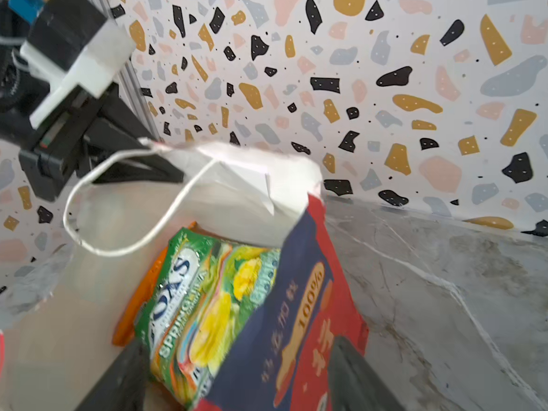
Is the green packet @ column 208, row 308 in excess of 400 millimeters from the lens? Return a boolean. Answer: False
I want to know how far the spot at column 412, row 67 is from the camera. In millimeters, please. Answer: 453 millimeters
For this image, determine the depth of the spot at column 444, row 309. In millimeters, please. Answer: 415 millimeters
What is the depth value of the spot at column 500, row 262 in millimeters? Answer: 452 millimeters
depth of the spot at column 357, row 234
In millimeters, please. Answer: 533 millimeters
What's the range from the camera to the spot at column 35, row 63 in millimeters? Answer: 154 millimeters
